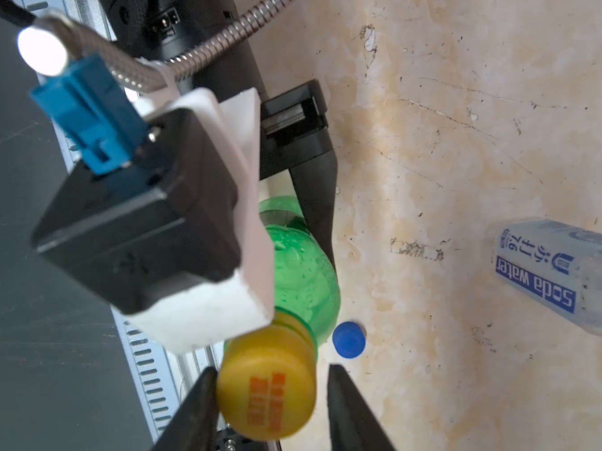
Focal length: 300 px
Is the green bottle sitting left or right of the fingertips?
Right.
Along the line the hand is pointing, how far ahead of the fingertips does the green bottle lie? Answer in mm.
Around 36 millimeters.
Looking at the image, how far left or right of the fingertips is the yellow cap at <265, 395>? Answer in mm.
Left 3 millimeters.
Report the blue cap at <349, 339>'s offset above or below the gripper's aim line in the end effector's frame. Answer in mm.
Down 152 millimeters.
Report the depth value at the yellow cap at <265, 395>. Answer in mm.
Around 85 millimeters.
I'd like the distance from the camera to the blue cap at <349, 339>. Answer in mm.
Around 306 millimeters.
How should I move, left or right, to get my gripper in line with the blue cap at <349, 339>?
Right.
